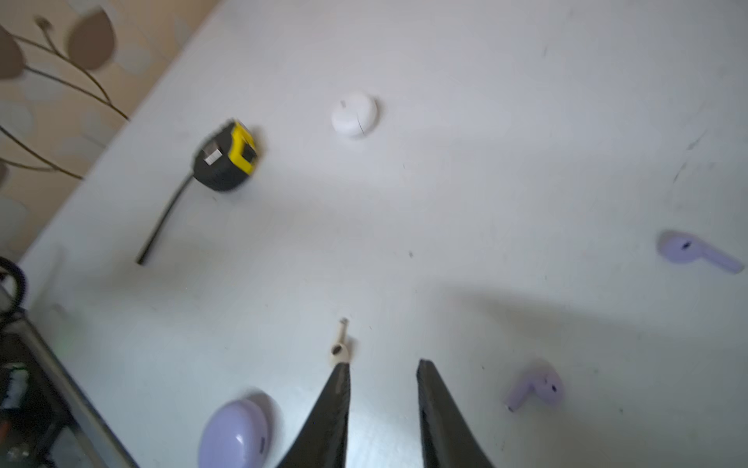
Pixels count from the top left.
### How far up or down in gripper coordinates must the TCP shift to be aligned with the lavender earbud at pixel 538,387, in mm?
down 54

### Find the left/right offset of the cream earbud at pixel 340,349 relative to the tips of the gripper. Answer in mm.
left 31

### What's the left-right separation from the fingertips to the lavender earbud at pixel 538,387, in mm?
right 88

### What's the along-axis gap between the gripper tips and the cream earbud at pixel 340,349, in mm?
75

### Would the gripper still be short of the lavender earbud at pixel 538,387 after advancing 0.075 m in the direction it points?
no

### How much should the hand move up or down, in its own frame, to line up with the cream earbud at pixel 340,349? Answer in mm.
down 77

